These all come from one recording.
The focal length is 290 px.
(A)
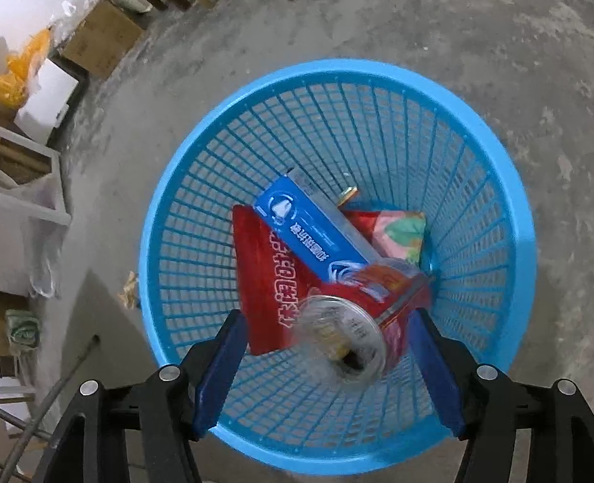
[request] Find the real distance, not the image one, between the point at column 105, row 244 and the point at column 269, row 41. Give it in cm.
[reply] 60.7 centimeters
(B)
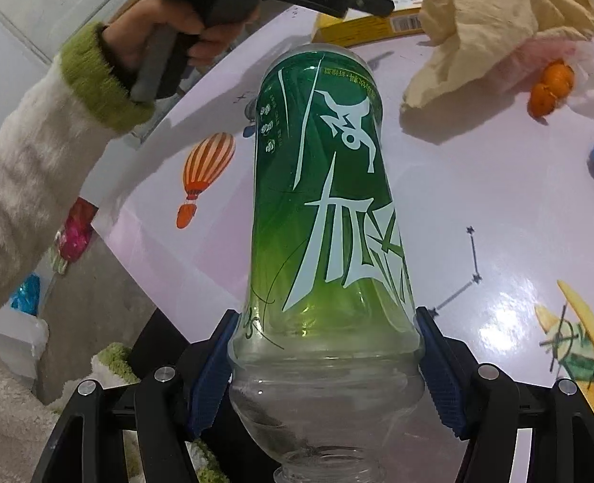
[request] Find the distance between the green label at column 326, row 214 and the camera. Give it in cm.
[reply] 9.6 centimeters
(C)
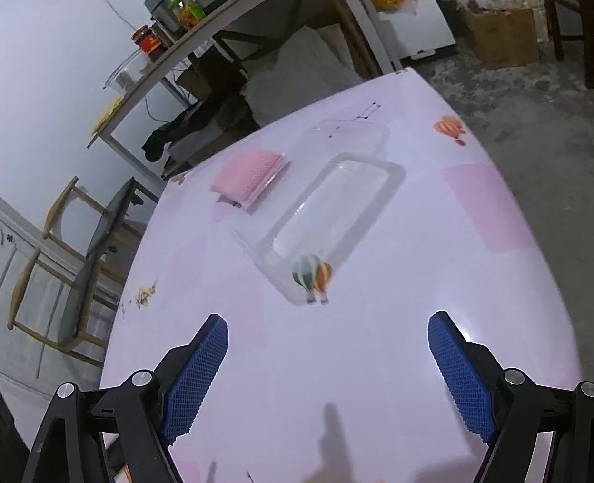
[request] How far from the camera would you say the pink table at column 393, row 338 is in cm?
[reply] 18.1 centimeters
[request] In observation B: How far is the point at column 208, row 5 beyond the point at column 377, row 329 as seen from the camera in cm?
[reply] 4.8 centimeters
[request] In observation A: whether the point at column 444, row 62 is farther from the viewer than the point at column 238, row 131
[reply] yes
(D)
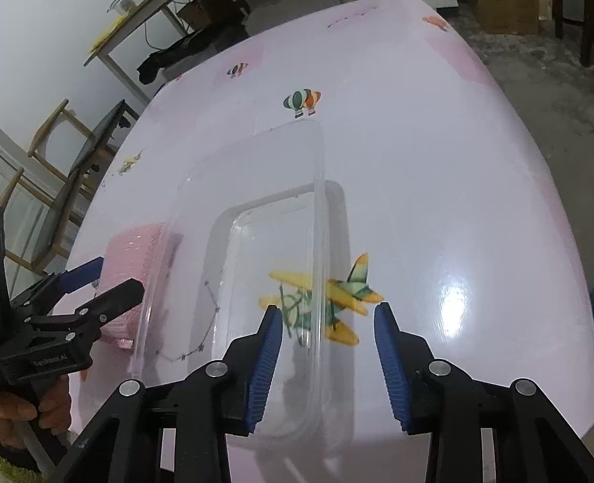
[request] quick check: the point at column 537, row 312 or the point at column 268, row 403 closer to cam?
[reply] the point at column 537, row 312
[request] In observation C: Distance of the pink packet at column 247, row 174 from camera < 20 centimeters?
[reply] no
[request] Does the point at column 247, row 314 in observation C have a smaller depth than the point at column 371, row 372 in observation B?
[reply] no
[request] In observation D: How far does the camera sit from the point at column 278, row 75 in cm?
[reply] 31.2 centimeters
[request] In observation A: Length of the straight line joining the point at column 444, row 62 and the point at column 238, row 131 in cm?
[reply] 37.6 centimeters
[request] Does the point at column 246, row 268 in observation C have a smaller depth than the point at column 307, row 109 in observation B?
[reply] no
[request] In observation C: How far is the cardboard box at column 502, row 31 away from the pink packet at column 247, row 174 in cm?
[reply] 122.0 centimeters
